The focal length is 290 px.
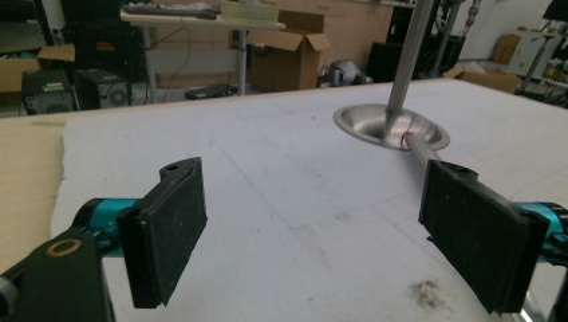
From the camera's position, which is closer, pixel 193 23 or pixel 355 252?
pixel 355 252

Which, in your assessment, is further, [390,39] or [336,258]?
[390,39]

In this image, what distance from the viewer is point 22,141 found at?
0.296 meters

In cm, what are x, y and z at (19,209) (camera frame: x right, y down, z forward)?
(-19.4, 3.6, 21.1)

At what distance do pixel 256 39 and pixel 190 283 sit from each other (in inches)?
92.99

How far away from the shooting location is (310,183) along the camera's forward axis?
25.1 cm

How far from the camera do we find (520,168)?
31.6 centimetres

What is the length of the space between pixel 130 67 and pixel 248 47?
38.68 inches

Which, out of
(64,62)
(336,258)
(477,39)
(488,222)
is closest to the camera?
(488,222)

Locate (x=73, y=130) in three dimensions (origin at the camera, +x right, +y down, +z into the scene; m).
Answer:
(-0.216, -0.031, 0.295)

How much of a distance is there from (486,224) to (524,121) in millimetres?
529

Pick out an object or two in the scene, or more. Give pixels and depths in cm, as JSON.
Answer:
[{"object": "handle", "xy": [418, 148], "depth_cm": 29.4}]

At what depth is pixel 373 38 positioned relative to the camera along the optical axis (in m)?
3.253

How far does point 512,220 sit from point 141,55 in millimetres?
2734

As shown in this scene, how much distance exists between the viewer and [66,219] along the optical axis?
18.9 cm

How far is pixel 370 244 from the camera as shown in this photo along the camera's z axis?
0.634ft

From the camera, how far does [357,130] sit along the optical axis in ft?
1.162

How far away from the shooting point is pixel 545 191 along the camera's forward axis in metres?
0.279
